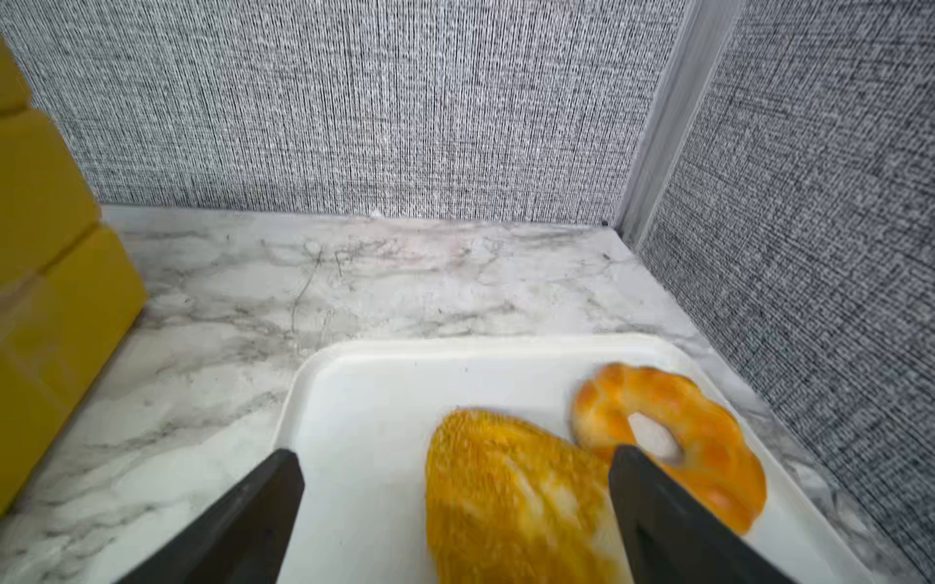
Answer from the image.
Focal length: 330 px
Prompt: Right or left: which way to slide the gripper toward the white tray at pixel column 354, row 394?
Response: left

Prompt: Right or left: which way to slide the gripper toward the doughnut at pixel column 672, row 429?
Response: right

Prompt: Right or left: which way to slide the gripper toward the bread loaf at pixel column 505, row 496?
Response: right

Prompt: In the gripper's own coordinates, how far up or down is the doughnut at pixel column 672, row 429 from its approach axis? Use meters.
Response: down by 0.088 m

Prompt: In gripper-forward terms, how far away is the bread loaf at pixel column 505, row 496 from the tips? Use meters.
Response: ~0.025 m

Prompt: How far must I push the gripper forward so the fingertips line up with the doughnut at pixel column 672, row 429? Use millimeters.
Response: ~90 mm

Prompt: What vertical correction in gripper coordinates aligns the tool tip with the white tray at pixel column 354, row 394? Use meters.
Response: down by 0.084 m

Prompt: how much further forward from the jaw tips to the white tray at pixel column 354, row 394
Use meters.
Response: ~0.114 m

